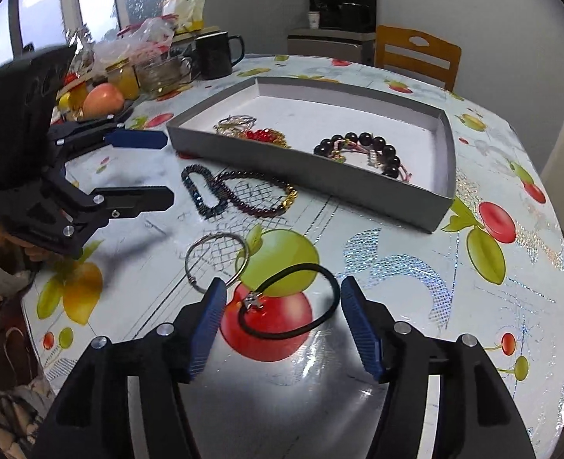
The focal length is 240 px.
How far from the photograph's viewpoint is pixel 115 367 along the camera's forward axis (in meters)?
0.056

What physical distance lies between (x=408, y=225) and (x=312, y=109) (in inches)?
8.60

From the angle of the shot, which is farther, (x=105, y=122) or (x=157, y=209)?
(x=105, y=122)

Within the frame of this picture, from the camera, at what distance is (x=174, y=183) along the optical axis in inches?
8.55

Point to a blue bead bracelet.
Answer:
[193,194]

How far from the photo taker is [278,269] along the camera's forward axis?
0.496 ft

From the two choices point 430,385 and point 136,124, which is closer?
point 430,385

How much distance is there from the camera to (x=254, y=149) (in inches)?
7.53

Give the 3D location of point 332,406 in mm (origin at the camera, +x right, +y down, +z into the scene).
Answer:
(26, 90, 96)

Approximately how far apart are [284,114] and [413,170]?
0.594ft

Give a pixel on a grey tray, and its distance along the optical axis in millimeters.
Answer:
[323, 181], 180 millimeters

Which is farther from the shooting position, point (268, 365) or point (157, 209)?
point (157, 209)

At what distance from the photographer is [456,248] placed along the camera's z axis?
0.149 metres

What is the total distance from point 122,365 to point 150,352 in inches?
0.59

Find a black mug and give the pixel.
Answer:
(214, 55)

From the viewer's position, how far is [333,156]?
201 mm

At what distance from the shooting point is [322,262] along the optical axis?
153 millimetres

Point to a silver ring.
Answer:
(188, 258)

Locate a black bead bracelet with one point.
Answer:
(362, 140)

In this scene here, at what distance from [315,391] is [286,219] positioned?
11.9cm

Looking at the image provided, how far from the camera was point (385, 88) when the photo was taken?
14.92 inches

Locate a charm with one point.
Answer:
(336, 291)

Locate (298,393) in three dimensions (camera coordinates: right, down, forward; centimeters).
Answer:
(0.9, 8.4, 10.2)
